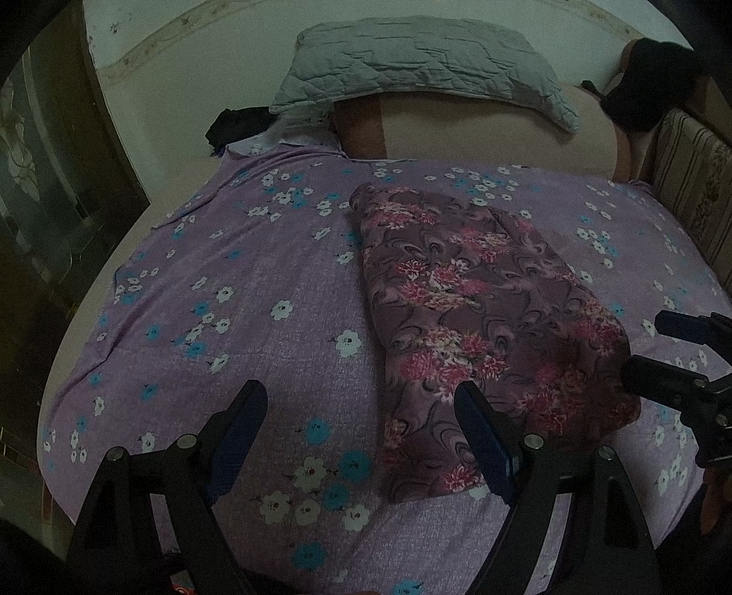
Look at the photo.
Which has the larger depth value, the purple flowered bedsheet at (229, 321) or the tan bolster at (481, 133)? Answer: the tan bolster
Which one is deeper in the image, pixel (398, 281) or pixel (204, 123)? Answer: pixel (204, 123)
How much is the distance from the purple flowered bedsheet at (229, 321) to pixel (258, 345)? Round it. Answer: about 6 cm
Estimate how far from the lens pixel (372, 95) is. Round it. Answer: about 46 cm
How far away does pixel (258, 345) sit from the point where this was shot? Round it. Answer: about 26 cm
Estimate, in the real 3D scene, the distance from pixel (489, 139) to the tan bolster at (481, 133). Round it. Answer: about 2 cm
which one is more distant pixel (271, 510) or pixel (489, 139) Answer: pixel (489, 139)
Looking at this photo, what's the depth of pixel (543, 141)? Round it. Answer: about 45 cm
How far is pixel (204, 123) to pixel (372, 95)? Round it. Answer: about 66 cm
